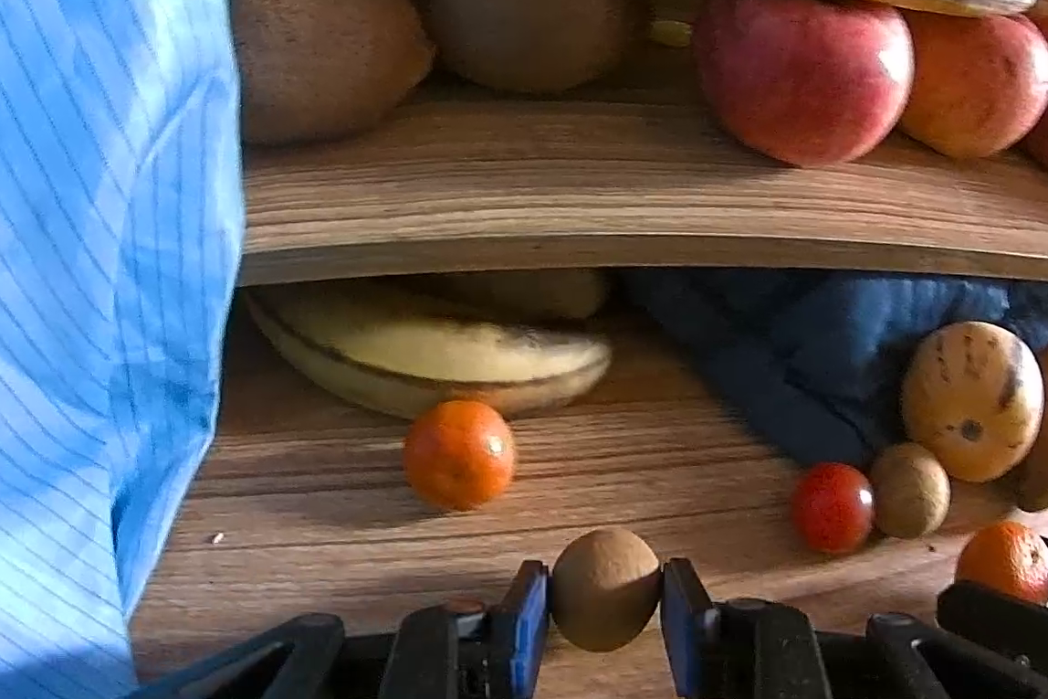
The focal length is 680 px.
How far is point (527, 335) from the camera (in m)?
0.190
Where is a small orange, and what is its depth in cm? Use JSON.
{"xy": [458, 445], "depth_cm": 16.9}
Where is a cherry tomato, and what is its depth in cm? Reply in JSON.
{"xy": [828, 503], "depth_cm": 18.3}
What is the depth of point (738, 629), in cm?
10.4
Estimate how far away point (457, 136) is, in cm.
16.9
